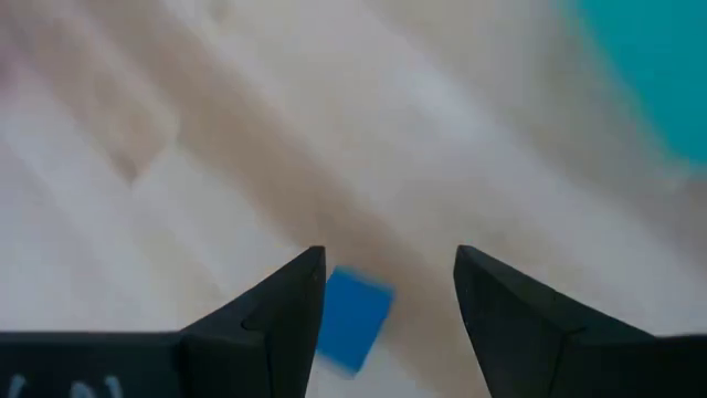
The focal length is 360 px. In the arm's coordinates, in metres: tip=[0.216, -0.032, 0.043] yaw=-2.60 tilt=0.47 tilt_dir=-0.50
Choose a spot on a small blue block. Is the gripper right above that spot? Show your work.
Small blue block: pixel (357, 299)
Spot straight below the gripper: (412, 248)
Error right in the image ~ -0.024 m
Error up in the image ~ -0.022 m
Image right, in the arm's axes = (cos(yaw), sin(yaw)) = (cos(-2.60), sin(-2.60)) = (-0.857, -0.516)
Image up, in the arm's axes = (-sin(yaw), cos(yaw)) = (0.516, -0.857)
Move = error right * image right + error up * image up = -0.024 * (-0.857, -0.516) + (-0.022) * (0.516, -0.857) = (0.009, 0.031) m
Target = tip + move = (0.216, -0.032) + (0.009, 0.031) = (0.225, -0.001) m
Distance to move = sqrt(0.009**2 + 0.031**2) = 0.032 m
Lined up (within 0.02 m)? 0.032 >= 0.02, so no
